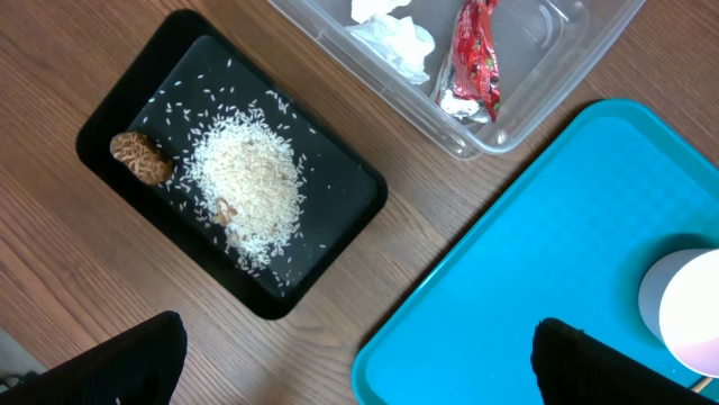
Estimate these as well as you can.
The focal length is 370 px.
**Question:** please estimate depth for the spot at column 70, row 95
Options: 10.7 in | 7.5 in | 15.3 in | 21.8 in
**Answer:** 15.3 in

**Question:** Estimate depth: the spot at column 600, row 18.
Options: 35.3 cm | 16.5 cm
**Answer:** 35.3 cm

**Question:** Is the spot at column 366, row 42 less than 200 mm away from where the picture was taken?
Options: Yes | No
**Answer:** No

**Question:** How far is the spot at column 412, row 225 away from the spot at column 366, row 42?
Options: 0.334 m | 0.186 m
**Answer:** 0.186 m

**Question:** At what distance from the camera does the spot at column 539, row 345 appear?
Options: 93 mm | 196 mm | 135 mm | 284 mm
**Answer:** 93 mm

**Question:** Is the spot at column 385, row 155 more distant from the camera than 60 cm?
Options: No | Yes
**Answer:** No

